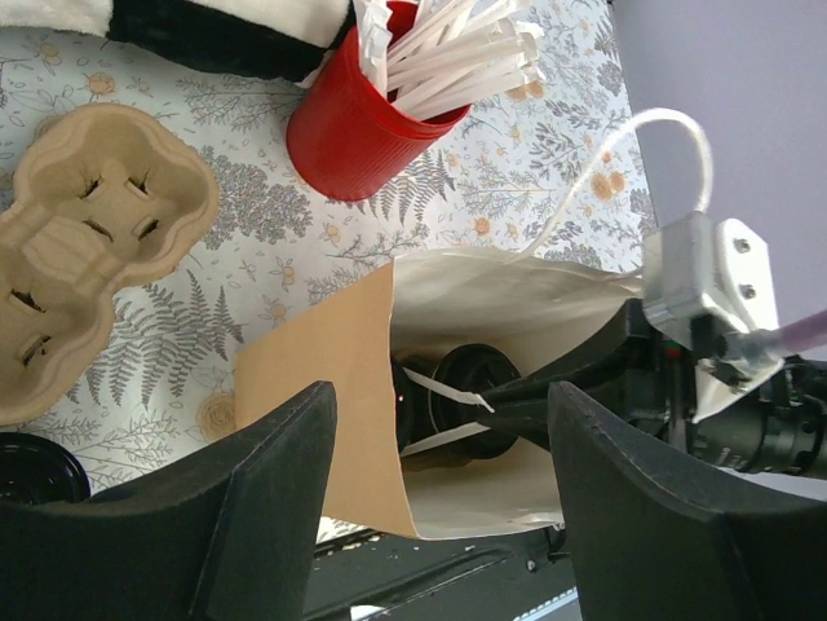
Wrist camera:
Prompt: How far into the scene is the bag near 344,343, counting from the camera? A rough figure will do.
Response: ~250 millimetres.

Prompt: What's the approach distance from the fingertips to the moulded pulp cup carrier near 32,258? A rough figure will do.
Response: ~154 millimetres.

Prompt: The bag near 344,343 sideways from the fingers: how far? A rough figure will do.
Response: Left by 46 millimetres.

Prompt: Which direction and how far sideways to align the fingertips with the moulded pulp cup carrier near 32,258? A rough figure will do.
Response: Left by 246 millimetres.

